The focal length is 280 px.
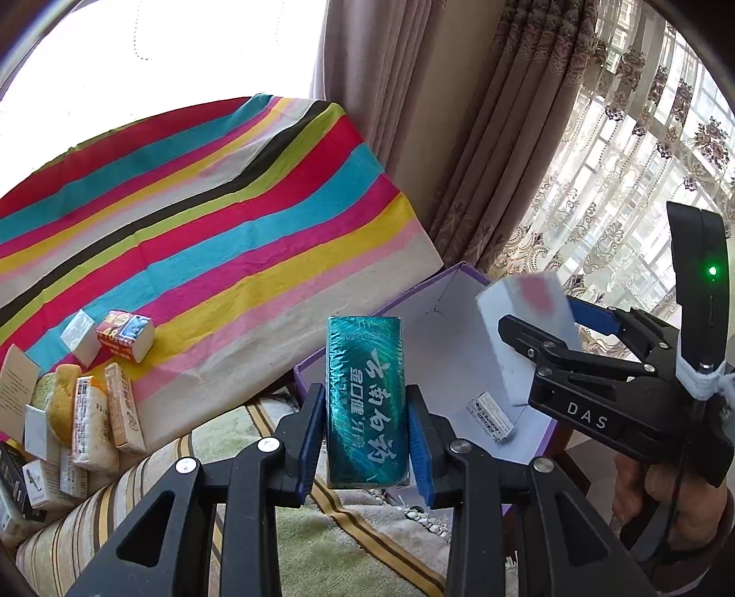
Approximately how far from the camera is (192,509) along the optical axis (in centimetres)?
4.8

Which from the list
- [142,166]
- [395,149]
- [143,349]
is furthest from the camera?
[395,149]

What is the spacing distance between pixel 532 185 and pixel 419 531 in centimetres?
96.4

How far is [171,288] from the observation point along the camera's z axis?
27.3cm

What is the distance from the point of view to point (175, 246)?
0.316m

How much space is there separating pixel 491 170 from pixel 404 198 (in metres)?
0.578

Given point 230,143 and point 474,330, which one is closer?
point 474,330

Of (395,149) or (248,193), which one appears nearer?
(248,193)

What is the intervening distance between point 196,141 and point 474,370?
0.720 meters

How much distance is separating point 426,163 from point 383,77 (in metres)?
0.483

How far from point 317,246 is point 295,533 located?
32.6cm

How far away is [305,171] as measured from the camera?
42.7 centimetres

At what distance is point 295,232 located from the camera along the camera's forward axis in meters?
0.375

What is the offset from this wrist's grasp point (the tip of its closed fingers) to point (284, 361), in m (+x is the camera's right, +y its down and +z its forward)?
(-0.072, 0.006, 0.123)

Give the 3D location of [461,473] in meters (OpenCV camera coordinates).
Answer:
(0.028, 0.044, 0.068)

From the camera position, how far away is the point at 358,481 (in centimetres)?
9.0

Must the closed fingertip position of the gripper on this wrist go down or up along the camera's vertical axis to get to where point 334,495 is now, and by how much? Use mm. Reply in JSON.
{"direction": "down", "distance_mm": 68}

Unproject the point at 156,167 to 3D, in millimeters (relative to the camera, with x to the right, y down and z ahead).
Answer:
(-437, -317, 417)

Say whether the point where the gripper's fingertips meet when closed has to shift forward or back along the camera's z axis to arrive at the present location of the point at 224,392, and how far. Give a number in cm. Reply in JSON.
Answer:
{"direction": "forward", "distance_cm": 9.0}

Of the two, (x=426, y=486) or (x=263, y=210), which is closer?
(x=426, y=486)

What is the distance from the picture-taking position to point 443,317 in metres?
0.466

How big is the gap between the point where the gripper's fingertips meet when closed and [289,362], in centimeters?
14.1

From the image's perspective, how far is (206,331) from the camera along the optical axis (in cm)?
25.2

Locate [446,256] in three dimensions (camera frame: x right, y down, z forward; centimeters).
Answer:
(33.3, -24.3, 108.0)

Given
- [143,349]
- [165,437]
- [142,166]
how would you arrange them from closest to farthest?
[165,437]
[143,349]
[142,166]

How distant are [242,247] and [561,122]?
0.910 m

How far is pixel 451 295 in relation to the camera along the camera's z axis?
17.10 inches
